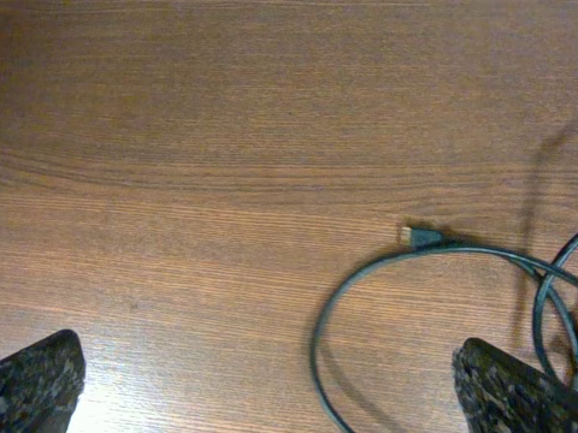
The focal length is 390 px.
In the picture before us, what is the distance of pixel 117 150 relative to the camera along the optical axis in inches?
13.05

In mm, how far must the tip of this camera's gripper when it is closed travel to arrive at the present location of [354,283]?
201

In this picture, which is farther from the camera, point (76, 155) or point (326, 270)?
point (76, 155)

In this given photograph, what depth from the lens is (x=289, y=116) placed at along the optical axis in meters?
0.316

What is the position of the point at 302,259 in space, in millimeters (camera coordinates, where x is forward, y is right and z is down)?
(297, 10, 32)

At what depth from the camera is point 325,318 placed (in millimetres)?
288

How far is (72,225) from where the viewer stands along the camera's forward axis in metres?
0.326

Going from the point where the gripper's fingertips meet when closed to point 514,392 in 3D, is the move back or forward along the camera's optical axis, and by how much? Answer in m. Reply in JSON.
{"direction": "back", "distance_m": 0.019}

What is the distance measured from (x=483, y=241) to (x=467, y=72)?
0.130 m

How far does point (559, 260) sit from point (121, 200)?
1.092 ft

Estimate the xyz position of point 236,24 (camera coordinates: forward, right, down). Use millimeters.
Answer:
(335, -45, -165)

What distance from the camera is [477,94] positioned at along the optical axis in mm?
299

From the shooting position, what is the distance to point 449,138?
0.972 ft

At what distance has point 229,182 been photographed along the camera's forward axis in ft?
1.030

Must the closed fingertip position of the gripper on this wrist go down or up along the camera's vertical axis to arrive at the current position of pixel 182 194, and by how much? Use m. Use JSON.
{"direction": "up", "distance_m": 0.052}

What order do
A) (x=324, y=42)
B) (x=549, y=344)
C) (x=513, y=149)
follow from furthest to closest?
(x=324, y=42) → (x=513, y=149) → (x=549, y=344)

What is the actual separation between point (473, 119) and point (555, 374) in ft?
0.608

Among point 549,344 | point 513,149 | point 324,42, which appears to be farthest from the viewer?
point 324,42

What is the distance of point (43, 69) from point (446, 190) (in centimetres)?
36.9

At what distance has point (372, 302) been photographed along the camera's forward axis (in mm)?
286

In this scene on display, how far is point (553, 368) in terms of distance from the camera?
0.264 m

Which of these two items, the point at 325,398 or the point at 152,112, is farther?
the point at 152,112

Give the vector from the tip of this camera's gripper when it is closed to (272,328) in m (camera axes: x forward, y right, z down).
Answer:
(0.197, -0.009, 0.050)

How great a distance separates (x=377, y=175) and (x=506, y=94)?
0.371 ft

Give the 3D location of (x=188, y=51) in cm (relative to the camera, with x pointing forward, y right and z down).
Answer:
(33.7, -8.8, -14.4)

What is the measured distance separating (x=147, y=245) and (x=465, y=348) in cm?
27.0
